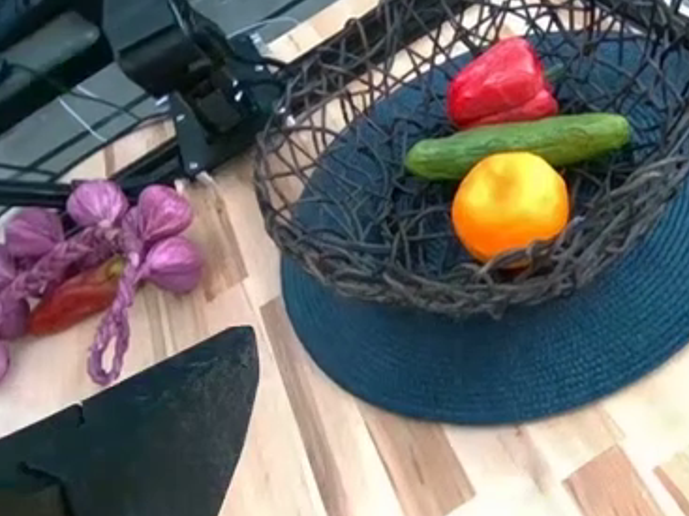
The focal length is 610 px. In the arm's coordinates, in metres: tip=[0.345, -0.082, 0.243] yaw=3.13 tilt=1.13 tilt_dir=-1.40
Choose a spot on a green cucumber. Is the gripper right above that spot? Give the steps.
Green cucumber: at (519, 143)
Going straight down, the gripper lands: below the image
Offset right in the image ≈ -0.018 m
Offset up in the image ≈ 0.285 m
Image right, in the arm's axes = (cos(yaw), sin(yaw)) = (cos(3.13), sin(3.13)) = (-1.000, 0.012)
Image up, in the arm's axes = (-sin(yaw), cos(yaw)) = (-0.012, -1.000)
Move = offset right × image right + offset up × image up = -0.018 × (-1.000, 0.012) + 0.285 × (-0.012, -1.000) = (0.015, -0.285) m
New position = tip + move = (0.345, -0.082) + (0.015, -0.285) = (0.360, -0.367) m
Distance to move = √(0.015² + (-0.285)²) = 0.285 m
Lined up (within 0.02 m)? 0.285 ≥ 0.02, so no
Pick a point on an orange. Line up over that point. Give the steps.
Orange: at (509, 205)
Going straight down, the gripper lands: below the image
Offset right in the image ≈ -0.027 m
Offset up in the image ≈ 0.211 m
Image right, in the arm's axes = (cos(yaw), sin(yaw)) = (cos(3.13), sin(3.13)) = (-1.000, 0.012)
Image up, in the arm's axes = (-sin(yaw), cos(yaw)) = (-0.012, -1.000)
Move = offset right × image right + offset up × image up = -0.027 × (-1.000, 0.012) + 0.211 × (-0.012, -1.000) = (0.024, -0.211) m
New position = tip + move = (0.345, -0.082) + (0.024, -0.211) = (0.369, -0.293) m
Distance to move = √(0.024² + (-0.211)²) = 0.212 m
Lined up already (within 0.02 m)? 0.212 ≥ 0.02, so no
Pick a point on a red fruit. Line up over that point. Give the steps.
Red fruit: at (500, 79)
Going straight down, the gripper lands: below the image
Offset right in the image ≈ -0.022 m
Offset up in the image ≈ 0.335 m
Image right, in the arm's axes = (cos(yaw), sin(yaw)) = (cos(3.13), sin(3.13)) = (-1.000, 0.012)
Image up, in the arm's axes = (-sin(yaw), cos(yaw)) = (-0.012, -1.000)
Move = offset right × image right + offset up × image up = -0.022 × (-1.000, 0.012) + 0.335 × (-0.012, -1.000) = (0.018, -0.335) m
New position = tip + move = (0.345, -0.082) + (0.018, -0.335) = (0.363, -0.417) m
Distance to move = √(0.018² + (-0.335)²) = 0.335 m
Lined up already (within 0.02 m)? 0.335 ≥ 0.02, so no
